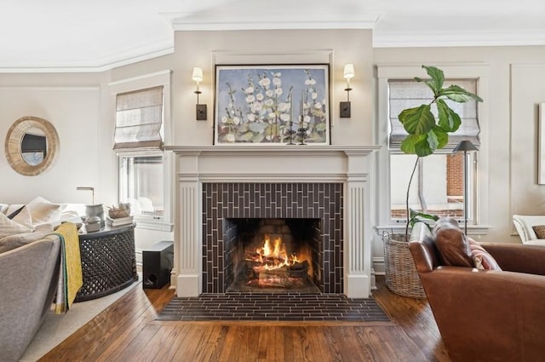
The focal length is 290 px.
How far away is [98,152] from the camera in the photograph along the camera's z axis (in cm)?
395

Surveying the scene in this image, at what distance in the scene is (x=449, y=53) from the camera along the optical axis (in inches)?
132

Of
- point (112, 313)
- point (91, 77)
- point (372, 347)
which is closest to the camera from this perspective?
point (372, 347)

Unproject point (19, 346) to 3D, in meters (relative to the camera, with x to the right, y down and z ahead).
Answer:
(-1.59, 1.03, 1.84)

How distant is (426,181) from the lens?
3469 millimetres

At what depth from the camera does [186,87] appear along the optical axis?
9.64 feet

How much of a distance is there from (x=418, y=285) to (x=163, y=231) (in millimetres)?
2869

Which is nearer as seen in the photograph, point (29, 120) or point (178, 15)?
point (178, 15)

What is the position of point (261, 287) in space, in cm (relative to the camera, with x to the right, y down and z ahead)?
(-12, 109, 299)

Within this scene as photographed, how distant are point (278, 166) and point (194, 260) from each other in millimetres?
1212

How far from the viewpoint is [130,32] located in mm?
3287

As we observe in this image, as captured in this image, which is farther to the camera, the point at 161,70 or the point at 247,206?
the point at 161,70

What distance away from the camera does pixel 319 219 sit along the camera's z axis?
9.45 feet

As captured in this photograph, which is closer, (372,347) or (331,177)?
(372,347)

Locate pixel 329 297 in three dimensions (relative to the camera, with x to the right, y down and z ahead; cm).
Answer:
(53, 109, 275)

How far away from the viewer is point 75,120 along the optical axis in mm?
4000

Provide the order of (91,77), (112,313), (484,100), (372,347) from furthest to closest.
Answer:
(91,77) → (484,100) → (112,313) → (372,347)

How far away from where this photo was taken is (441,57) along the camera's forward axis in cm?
336

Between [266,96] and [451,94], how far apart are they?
1718mm

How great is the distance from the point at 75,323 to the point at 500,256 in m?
3.35

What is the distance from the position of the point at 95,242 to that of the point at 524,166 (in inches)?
182

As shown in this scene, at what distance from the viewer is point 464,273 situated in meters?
1.67

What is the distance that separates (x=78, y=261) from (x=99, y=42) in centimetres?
260
